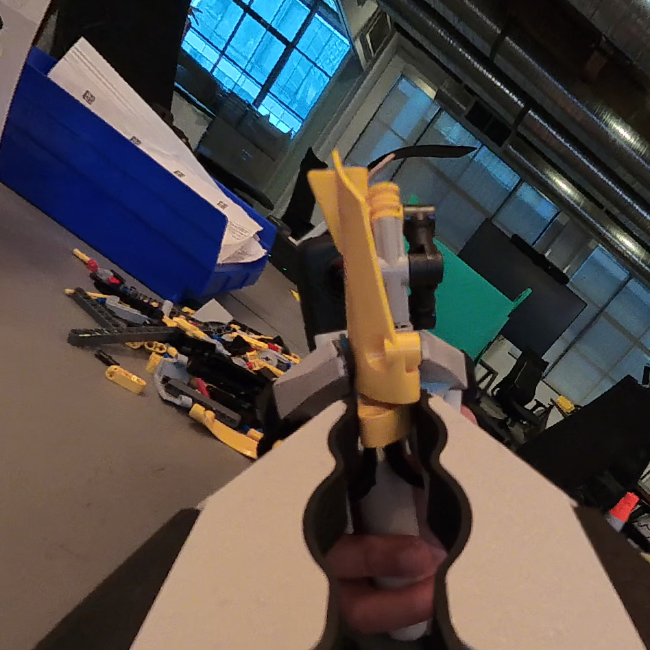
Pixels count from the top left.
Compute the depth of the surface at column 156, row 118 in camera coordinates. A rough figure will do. The depth of the surface at column 156, row 118 is 73 cm.
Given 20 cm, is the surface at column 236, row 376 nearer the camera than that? no
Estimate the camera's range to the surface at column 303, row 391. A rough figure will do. Seen from the camera, the surface at column 303, row 391 lies at a depth of 16 cm.
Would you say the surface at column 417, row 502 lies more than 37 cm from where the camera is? no
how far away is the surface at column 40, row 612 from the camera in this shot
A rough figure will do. Measured from the camera, the surface at column 40, row 612 is 19 cm away.
